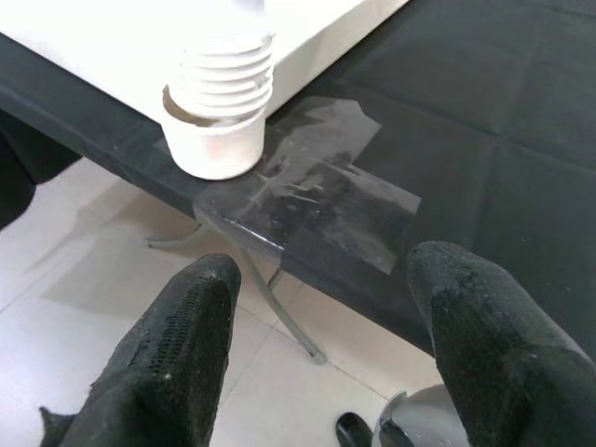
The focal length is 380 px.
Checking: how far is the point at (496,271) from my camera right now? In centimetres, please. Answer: 7.6 centimetres
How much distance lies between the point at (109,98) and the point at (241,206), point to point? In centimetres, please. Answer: 14.7 centimetres
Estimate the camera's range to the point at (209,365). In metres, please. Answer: 0.074 metres
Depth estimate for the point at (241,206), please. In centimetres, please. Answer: 24.1 centimetres
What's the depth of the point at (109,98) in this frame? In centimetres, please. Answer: 29.0 centimetres
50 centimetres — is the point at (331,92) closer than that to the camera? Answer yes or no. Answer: Yes
